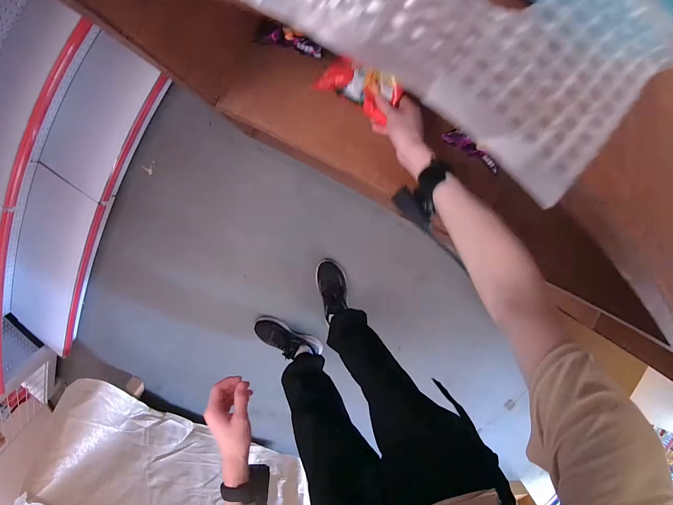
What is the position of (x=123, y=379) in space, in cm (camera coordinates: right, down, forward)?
(-87.7, 54.5, 107.2)

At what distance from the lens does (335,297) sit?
3.681ft

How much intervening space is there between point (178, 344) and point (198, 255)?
1.181ft

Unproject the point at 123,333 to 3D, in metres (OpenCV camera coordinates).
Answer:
(-0.852, 0.338, 1.077)

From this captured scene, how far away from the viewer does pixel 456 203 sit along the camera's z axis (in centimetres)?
37.2

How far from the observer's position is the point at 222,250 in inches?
42.50

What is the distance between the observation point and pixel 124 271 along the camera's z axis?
104.4 centimetres

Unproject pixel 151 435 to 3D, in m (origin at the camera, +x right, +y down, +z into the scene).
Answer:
(-0.659, 0.682, 0.909)

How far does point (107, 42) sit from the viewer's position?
0.717 metres

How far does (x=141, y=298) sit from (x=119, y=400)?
414 mm

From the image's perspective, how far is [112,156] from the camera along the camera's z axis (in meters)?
0.805

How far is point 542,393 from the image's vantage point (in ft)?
0.694

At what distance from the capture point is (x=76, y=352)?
1.060 m

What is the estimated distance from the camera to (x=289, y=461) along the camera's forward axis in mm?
1147
